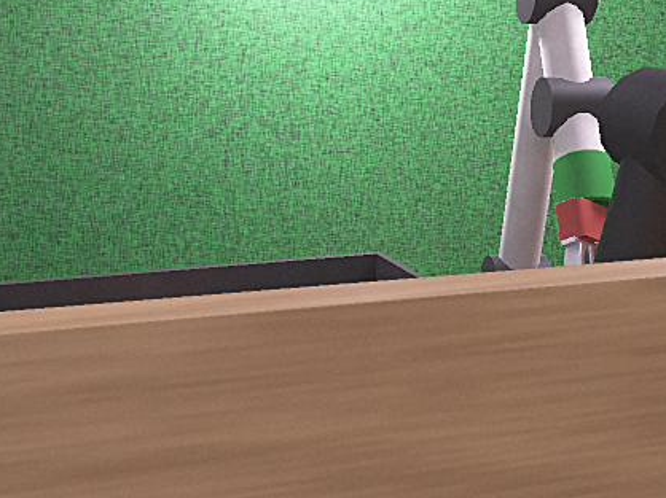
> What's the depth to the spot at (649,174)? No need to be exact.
773 mm
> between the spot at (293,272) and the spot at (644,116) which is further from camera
the spot at (293,272)
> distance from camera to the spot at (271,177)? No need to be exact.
1736 mm
